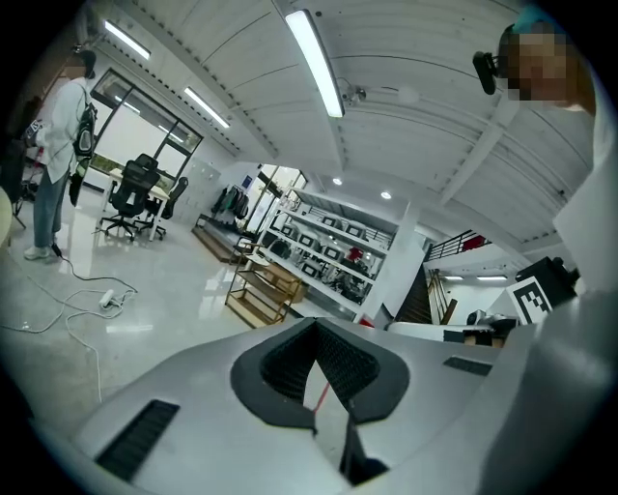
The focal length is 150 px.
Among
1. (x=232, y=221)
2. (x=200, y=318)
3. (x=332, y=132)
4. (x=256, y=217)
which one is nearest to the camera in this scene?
(x=200, y=318)

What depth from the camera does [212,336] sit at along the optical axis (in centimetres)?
99.3

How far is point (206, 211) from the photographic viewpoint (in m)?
4.029

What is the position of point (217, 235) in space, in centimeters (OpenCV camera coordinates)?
(-270.9, -33.5, 370.5)

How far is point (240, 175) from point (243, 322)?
16.547ft

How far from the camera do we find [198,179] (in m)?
3.236

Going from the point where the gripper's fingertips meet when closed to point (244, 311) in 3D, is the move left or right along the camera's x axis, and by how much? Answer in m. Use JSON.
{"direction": "left", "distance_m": 0.765}

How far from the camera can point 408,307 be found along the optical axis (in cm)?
411.9

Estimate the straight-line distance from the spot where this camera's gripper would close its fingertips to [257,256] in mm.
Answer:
1593

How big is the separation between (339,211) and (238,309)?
214.3 centimetres

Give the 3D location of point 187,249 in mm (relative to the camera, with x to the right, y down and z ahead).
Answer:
(-2348, 50, 2242)

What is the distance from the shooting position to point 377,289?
206.5 centimetres

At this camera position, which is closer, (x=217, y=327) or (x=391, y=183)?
(x=217, y=327)

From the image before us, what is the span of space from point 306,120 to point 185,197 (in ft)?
12.072

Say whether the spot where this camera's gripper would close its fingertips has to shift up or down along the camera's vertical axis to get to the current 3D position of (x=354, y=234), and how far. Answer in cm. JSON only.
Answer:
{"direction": "up", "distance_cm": 23.6}

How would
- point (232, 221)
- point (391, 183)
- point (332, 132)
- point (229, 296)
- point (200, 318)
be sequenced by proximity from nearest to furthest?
point (200, 318) → point (229, 296) → point (332, 132) → point (391, 183) → point (232, 221)

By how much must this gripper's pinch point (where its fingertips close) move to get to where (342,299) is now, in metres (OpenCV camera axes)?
(0.393, 0.670, 1.836)

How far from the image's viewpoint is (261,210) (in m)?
6.591

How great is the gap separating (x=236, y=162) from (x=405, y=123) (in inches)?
197.11

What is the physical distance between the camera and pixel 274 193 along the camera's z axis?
684.8 cm

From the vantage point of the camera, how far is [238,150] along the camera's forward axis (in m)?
4.032

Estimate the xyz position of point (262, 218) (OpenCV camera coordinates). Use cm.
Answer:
(-250.8, -143.3, 685.9)

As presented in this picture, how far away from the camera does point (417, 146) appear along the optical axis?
1.489 metres

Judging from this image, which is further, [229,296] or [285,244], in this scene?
[285,244]

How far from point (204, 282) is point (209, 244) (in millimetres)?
1637

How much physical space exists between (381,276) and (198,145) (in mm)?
5569

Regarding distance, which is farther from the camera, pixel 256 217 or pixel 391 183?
pixel 256 217
